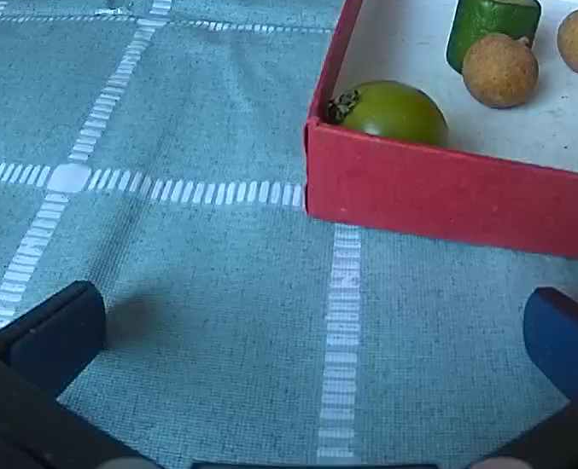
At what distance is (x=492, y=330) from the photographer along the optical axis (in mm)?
158

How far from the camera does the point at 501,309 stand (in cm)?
16.2

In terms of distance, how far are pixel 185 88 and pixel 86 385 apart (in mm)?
127

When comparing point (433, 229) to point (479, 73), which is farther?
point (479, 73)

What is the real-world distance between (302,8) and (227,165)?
0.366ft

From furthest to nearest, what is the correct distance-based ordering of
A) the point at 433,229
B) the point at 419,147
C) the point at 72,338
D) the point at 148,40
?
the point at 148,40 > the point at 433,229 > the point at 419,147 > the point at 72,338

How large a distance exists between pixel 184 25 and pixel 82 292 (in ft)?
0.56

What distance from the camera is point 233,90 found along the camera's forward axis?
232mm

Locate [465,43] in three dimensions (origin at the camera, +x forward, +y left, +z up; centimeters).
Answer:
(22.6, -6.7, 7.1)

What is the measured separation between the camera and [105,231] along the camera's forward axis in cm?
18.1

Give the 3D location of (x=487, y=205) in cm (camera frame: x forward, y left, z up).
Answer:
(16.2, -5.2, 0.7)

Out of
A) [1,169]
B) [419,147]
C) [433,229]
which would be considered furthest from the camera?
[1,169]

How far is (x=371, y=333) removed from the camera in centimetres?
15.9

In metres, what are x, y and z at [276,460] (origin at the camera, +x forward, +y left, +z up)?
(0.135, 0.003, -0.050)

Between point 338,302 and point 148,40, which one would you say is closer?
point 338,302

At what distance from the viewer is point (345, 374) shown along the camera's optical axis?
151mm

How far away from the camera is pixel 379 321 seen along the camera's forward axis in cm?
16.2

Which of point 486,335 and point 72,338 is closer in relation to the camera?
point 72,338

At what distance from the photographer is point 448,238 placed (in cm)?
17.6

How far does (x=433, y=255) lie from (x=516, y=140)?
0.06 meters

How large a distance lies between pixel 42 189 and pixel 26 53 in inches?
3.64

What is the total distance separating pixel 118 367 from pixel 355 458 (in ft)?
0.20

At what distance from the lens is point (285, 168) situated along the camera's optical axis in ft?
0.66
